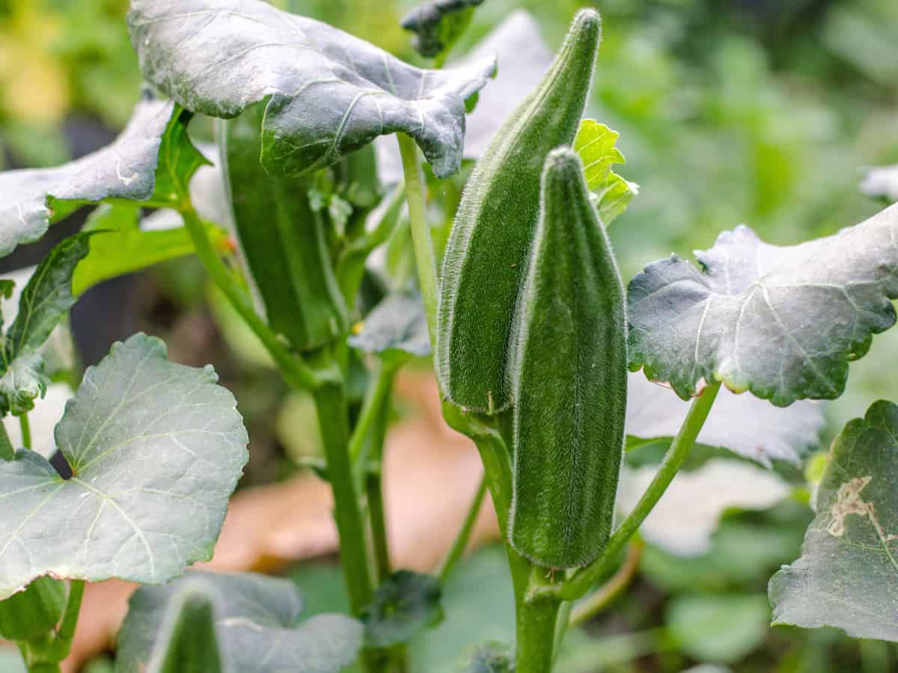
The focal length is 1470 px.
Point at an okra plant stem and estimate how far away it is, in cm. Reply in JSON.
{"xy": [647, 496], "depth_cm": 44.6}
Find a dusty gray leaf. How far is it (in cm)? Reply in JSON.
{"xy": [727, 422], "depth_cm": 52.4}
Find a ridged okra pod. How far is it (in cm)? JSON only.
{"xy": [566, 378], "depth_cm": 43.2}
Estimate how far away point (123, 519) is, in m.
0.424
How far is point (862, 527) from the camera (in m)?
0.450
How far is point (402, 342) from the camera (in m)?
0.551
